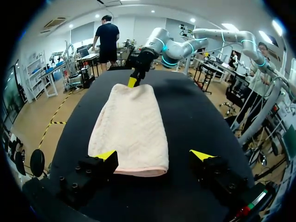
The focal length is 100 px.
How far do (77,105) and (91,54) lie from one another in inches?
79.05

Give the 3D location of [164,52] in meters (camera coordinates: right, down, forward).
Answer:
(0.065, -0.309, 0.415)

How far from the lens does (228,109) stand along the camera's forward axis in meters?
1.815

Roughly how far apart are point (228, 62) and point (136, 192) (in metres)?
4.952

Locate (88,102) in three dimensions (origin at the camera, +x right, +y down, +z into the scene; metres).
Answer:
(-0.274, -0.051, 0.360)

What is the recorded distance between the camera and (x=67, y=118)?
1.132 m

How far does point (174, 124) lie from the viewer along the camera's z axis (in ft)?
1.057

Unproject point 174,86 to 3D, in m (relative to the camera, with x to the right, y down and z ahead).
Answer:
(0.127, -0.162, 0.535)

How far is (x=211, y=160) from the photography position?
0.225 feet

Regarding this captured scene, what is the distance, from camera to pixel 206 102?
17.81 inches

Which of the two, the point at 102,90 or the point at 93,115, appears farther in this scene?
the point at 102,90

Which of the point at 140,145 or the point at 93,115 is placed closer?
the point at 140,145

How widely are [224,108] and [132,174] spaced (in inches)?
93.95

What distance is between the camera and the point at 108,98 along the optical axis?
15.49 inches

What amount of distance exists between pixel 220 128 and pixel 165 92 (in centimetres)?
30.6

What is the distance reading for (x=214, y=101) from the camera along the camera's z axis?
1.961m

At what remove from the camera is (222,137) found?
0.292m

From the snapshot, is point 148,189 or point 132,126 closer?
point 148,189

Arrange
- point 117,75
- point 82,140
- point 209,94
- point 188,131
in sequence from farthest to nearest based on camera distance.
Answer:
point 209,94
point 117,75
point 188,131
point 82,140

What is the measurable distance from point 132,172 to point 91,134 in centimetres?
15.9

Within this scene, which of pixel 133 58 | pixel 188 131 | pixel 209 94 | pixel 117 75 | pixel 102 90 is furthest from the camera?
pixel 209 94

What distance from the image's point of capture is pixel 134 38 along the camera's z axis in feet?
8.990

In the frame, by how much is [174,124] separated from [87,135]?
0.281m
